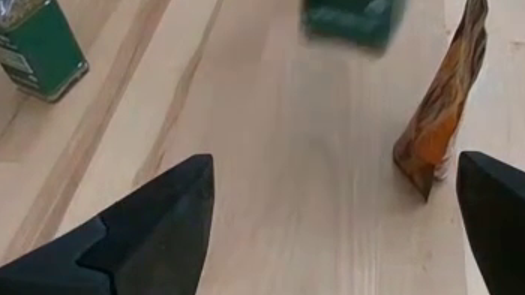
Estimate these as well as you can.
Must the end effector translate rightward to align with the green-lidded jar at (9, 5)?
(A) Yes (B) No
B
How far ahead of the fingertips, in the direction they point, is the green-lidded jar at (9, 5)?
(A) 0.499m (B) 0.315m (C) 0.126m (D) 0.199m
D
